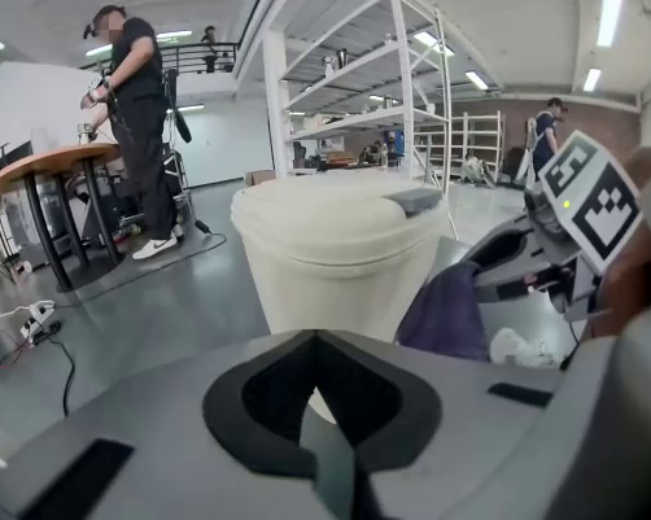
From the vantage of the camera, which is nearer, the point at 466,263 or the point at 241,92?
the point at 466,263

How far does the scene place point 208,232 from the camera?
1.292m

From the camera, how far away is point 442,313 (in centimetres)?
17.9

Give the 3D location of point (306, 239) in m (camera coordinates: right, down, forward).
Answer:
(-0.012, -0.014, 0.129)

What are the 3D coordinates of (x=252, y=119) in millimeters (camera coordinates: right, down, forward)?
(-2123, -4056, 4603)

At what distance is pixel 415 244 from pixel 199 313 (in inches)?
28.13

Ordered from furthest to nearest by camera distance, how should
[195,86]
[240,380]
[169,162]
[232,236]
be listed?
[195,86]
[169,162]
[232,236]
[240,380]

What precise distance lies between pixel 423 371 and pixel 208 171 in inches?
244.68

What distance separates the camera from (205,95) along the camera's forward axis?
326.2 centimetres

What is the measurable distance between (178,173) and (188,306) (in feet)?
7.374

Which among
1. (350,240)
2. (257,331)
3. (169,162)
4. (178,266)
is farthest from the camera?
(169,162)

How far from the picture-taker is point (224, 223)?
1476mm

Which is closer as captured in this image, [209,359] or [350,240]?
[209,359]

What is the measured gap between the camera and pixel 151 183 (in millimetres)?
821

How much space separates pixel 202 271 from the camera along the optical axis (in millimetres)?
846

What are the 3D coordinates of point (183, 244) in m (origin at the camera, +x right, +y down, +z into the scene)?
(-0.960, -0.082, 1.142)

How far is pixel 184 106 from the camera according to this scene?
3445 millimetres

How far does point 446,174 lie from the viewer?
1.363m

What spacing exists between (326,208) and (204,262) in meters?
1.013

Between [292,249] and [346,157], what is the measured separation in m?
2.277

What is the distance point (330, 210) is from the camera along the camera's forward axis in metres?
0.129

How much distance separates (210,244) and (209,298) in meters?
0.588

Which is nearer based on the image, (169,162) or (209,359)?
(209,359)
